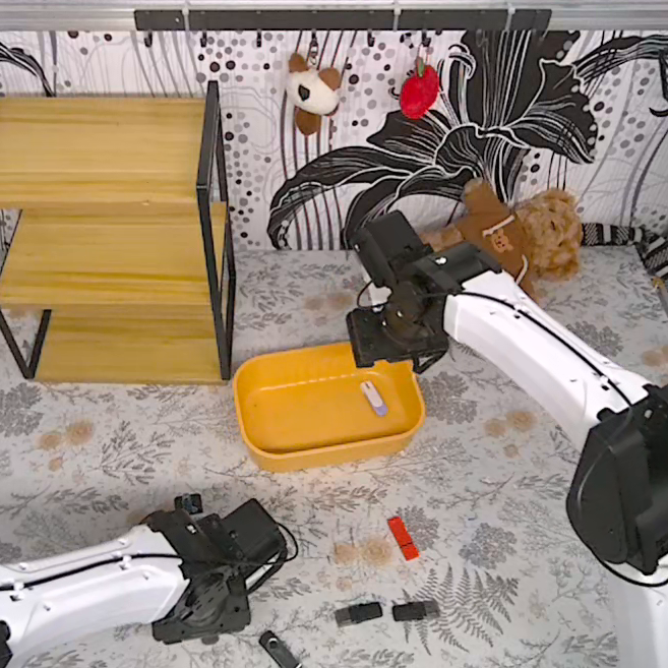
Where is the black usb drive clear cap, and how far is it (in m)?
(344, 617), 0.861 m
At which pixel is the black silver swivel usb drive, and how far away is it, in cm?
(286, 660), 82.8 cm
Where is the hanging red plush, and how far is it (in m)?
(420, 90), 0.963 m
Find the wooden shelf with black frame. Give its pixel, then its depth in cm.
(122, 203), 80.7 cm
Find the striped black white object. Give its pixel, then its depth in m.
(656, 251), 1.231 m
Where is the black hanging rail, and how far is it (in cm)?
(519, 21), 92.8 cm
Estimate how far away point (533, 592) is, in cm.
87.8
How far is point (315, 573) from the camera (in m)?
0.90
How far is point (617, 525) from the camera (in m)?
0.54
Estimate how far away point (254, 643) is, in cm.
84.5
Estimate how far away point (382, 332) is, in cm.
82.9
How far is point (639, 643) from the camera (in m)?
0.62
